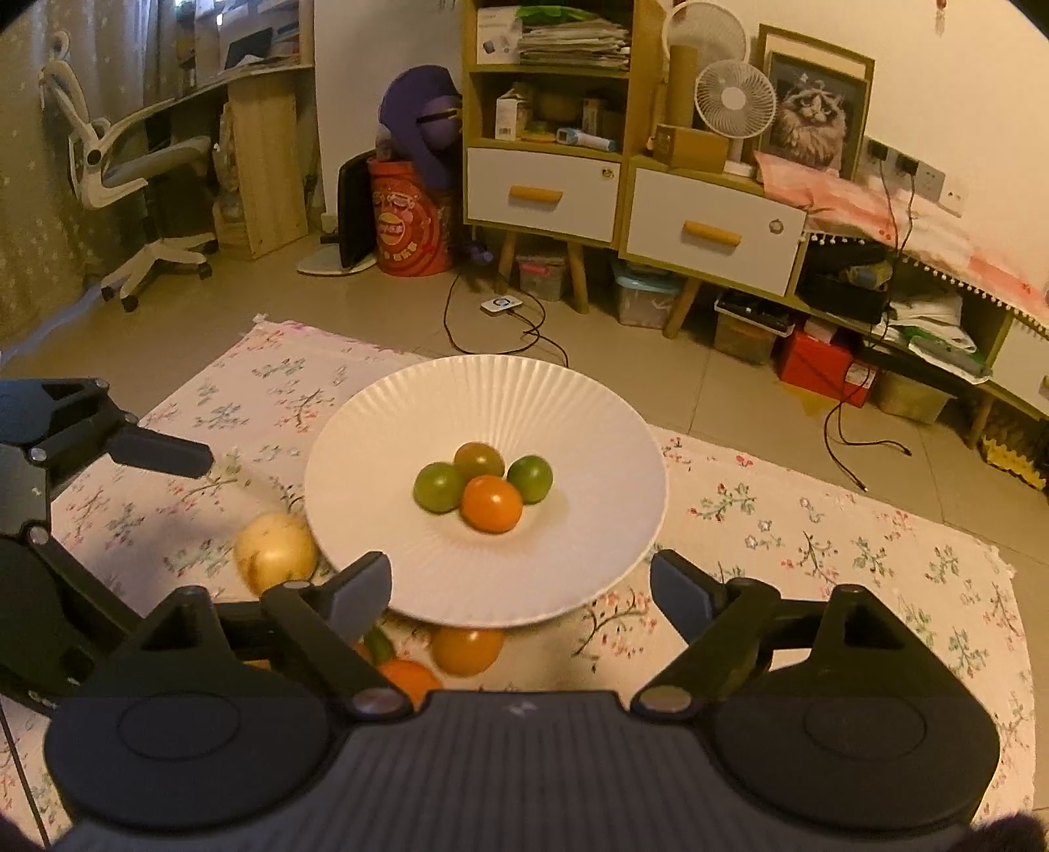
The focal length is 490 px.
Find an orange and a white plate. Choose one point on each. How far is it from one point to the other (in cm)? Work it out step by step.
Orange: pixel (493, 507), depth: about 27.4 cm
White plate: pixel (573, 545), depth: about 26.0 cm
Offset across the image: about 4.8 cm
Depth offset = 27.4 - 26.0 = 1.4 cm
Total distance = sqrt(offset across the image^2 + depth offset^2) = sqrt(4.8^2 + 1.4^2) = 5.0 cm
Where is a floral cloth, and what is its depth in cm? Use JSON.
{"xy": [151, 533], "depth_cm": 26.4}
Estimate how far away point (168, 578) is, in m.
0.243
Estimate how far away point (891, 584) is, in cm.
25.2
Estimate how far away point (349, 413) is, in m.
0.306
